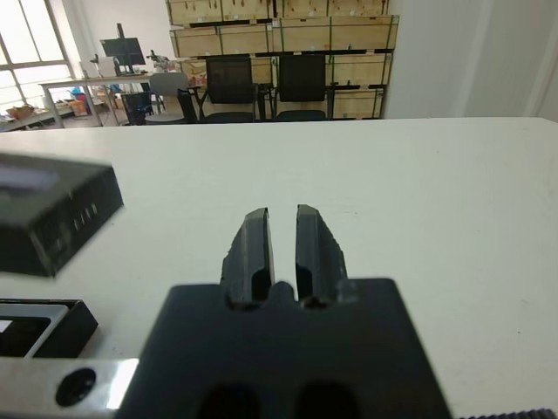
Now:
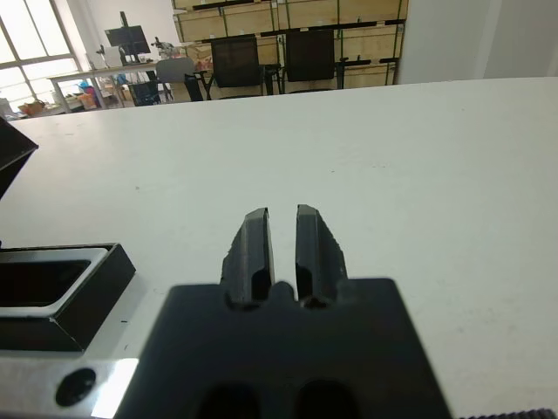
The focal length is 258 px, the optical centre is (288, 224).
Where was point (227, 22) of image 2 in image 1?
[222, 41]
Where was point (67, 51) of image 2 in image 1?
[61, 58]
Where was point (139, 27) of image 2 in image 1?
[135, 39]
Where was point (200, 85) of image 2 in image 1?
[194, 100]
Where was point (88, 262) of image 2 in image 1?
[48, 320]
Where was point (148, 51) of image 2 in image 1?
[143, 62]
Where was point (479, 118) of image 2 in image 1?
[452, 161]
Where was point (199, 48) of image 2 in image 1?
[194, 64]
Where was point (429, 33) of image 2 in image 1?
[415, 63]
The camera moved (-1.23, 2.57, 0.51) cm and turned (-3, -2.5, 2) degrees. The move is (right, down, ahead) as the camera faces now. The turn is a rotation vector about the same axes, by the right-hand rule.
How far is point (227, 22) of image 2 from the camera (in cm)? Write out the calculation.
Same point in image 1: (222, 41)
Lens distortion: small
Without the rotation = (222, 41) rotated by (3, 2.5, -2) degrees = (225, 24)
Shift in x = 225 - 227 = -2 px, too small to triangulate
Depth ≈ 242.2 cm
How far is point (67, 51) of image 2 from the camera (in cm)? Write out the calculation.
Same point in image 1: (61, 58)
Lens distortion: too large to triangulate
Depth ≈ 358.2 cm
